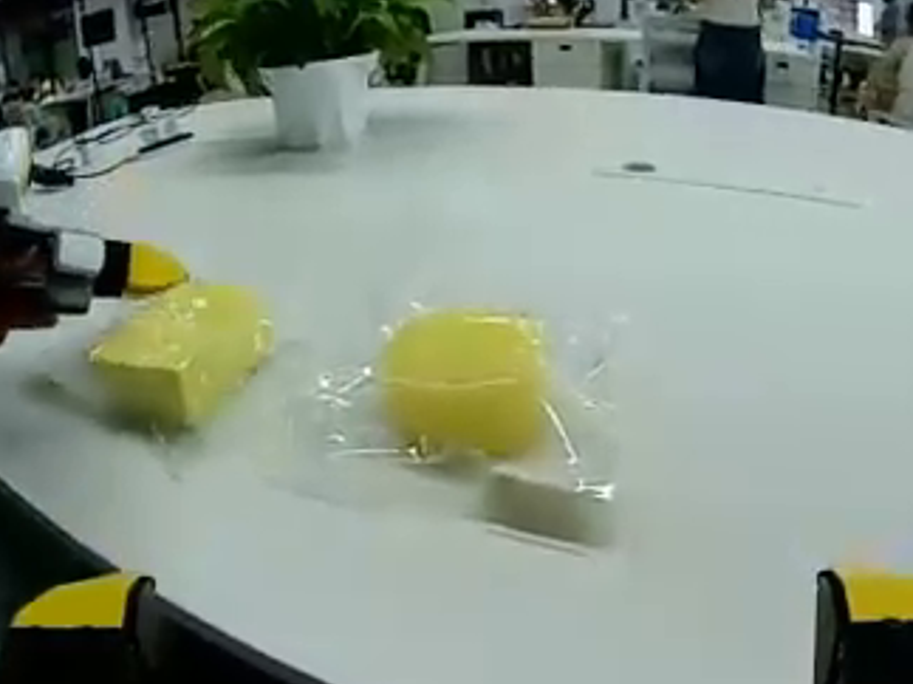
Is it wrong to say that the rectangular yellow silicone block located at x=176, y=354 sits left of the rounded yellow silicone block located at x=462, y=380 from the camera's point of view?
no
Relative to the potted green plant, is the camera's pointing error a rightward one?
yes
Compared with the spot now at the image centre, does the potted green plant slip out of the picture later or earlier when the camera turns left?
later
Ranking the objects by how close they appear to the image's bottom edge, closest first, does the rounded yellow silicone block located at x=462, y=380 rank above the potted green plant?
yes
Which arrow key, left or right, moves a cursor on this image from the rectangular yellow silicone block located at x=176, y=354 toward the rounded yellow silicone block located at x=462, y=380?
right
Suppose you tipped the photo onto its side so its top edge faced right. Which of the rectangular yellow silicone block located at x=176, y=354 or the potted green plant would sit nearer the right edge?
the potted green plant
